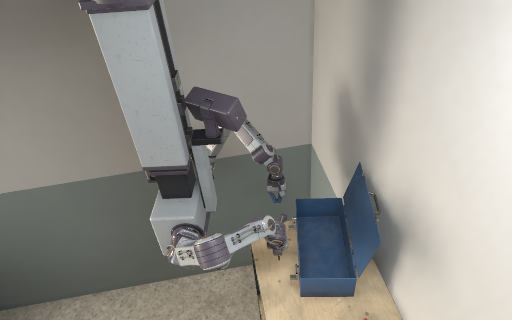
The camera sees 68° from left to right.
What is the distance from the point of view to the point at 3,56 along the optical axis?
170.3 cm

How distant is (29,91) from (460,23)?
1.839 meters

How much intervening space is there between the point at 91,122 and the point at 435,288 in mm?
1736

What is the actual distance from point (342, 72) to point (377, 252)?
0.737 m

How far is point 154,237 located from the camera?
2.594m

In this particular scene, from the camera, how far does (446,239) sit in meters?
0.974

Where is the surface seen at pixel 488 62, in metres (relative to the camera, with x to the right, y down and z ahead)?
(0.447, -0.188, 0.726)

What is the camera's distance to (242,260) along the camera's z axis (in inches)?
114.63

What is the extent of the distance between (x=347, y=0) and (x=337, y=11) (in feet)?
0.396

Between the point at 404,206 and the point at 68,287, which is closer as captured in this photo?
the point at 404,206

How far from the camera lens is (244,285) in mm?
2825

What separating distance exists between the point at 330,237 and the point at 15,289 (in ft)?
7.812

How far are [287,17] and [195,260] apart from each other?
125.4 centimetres

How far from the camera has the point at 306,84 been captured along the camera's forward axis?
2.042 meters

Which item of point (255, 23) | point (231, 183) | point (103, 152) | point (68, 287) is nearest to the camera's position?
point (255, 23)

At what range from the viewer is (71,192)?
224.0cm

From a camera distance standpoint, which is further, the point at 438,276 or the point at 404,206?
the point at 404,206

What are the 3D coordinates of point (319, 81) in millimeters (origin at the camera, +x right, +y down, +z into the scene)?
(322, -397, 1910)

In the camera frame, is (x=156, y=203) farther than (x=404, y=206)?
Yes

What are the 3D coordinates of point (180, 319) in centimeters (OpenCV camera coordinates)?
(-53.1, 112.3, 265.6)

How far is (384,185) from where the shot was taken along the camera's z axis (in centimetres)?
131.2

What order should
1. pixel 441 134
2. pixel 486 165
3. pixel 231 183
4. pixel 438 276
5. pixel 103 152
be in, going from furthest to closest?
pixel 231 183 > pixel 103 152 > pixel 438 276 > pixel 441 134 > pixel 486 165

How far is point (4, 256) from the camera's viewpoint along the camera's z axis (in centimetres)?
247.7
